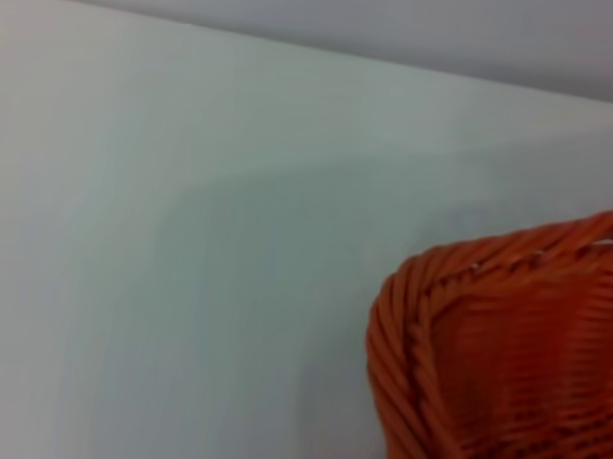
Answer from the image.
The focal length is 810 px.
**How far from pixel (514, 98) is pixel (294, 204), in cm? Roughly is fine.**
Roughly 13 centimetres.

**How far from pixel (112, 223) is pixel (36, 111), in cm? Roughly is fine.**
Roughly 6 centimetres.

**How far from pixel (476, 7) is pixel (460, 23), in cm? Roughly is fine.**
Roughly 1 centimetre.

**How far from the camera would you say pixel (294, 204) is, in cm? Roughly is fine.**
Roughly 32 centimetres.

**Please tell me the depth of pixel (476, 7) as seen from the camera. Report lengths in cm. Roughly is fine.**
Roughly 35 centimetres.

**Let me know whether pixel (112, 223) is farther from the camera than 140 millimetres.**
Yes.

